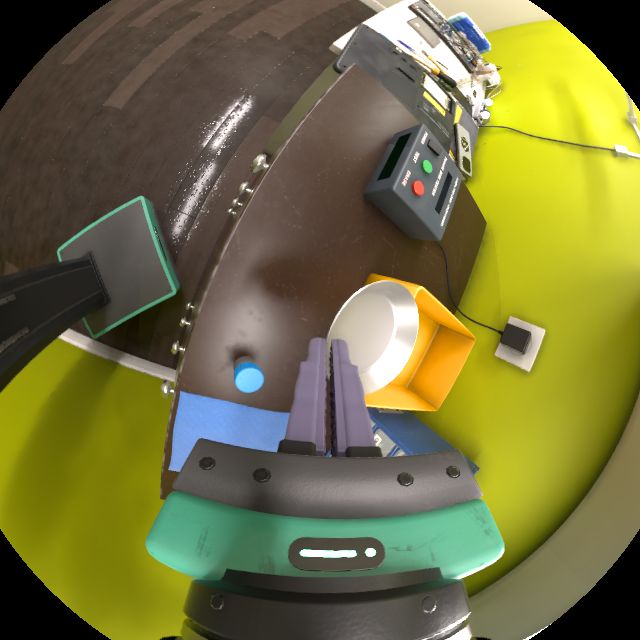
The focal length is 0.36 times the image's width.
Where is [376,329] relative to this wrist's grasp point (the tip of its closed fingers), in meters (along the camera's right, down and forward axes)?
(0.045, -0.013, 0.034)

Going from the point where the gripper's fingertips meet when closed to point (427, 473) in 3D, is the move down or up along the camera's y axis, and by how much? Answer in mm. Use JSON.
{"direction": "down", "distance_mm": 21}

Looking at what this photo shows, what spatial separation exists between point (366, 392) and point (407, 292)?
0.306 feet

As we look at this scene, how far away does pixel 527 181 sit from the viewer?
33.7 cm

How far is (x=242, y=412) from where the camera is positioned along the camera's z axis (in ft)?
0.93

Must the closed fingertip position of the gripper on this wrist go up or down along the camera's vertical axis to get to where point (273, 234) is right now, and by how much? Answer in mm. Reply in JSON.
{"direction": "up", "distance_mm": 113}

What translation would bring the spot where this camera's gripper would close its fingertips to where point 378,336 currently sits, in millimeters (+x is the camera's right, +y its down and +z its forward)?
(48, -6, 38)

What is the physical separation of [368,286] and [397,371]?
9.5cm

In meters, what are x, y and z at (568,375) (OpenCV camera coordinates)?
(0.423, 0.094, 0.218)

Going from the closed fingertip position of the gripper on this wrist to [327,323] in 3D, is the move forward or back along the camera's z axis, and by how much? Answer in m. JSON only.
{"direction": "forward", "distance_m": 0.133}

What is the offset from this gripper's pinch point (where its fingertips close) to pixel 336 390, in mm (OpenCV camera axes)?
(2, 12, -63)

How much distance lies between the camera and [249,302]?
0.25 meters

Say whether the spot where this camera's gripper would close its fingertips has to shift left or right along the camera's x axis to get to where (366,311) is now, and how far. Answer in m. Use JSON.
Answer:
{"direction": "right", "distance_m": 0.033}

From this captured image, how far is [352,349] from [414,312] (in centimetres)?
6.5

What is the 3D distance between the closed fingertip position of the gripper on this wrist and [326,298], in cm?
13.0

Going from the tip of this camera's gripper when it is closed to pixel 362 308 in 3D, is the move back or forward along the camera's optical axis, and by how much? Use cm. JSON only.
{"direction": "forward", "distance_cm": 1.9}

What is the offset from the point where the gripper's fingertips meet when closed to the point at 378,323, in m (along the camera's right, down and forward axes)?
(0.046, -0.018, 0.033)

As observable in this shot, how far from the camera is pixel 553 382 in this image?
24.0cm

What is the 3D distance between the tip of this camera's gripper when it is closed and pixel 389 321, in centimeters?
7.3

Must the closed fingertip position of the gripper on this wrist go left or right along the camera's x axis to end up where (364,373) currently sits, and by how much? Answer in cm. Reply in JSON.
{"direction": "right", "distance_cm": 3.6}
